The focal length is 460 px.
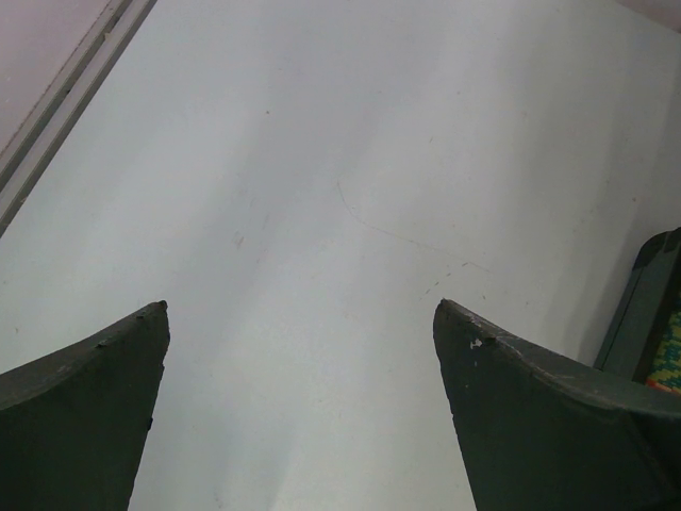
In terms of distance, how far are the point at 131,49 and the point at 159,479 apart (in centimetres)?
37.1

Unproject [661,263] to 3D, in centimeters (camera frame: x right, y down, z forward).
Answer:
(28.9, 0.7, 43.6)

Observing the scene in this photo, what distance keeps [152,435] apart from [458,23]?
50.2 cm

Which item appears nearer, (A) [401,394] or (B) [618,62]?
(A) [401,394]

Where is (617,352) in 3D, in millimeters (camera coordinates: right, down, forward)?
(240, 85, 416)

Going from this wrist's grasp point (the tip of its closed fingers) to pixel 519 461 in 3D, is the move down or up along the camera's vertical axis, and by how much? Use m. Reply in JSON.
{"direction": "down", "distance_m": 0.022}

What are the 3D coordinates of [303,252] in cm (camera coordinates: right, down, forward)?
(-3.3, -0.2, 39.8)

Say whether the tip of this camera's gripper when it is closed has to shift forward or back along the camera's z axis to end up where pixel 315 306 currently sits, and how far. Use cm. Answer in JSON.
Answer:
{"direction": "forward", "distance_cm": 24.0}

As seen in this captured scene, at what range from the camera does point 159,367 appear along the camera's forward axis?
0.137 m

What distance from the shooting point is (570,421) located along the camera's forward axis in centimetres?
7.6

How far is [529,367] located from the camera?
93 mm

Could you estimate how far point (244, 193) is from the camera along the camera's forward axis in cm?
39.8

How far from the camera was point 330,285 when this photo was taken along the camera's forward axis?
1.299 ft

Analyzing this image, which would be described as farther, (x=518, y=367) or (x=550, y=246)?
(x=550, y=246)

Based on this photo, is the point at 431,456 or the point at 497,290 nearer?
the point at 431,456

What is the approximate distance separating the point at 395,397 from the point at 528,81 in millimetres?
364

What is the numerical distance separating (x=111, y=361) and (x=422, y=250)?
0.350 m

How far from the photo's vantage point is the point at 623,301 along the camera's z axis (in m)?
0.447

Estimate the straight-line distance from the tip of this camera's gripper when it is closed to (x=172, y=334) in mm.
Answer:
242

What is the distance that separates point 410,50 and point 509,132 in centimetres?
13.3

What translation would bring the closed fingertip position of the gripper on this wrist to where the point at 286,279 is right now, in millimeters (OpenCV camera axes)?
(-33, 1, 240)

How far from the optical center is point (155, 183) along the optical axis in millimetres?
382

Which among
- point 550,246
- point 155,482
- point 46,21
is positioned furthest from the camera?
point 550,246

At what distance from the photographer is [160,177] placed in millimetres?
384

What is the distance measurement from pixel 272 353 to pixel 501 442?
0.286 metres

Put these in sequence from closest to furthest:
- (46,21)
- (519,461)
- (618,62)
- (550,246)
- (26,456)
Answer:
(26,456), (519,461), (46,21), (550,246), (618,62)

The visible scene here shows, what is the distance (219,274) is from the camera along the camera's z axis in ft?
1.233
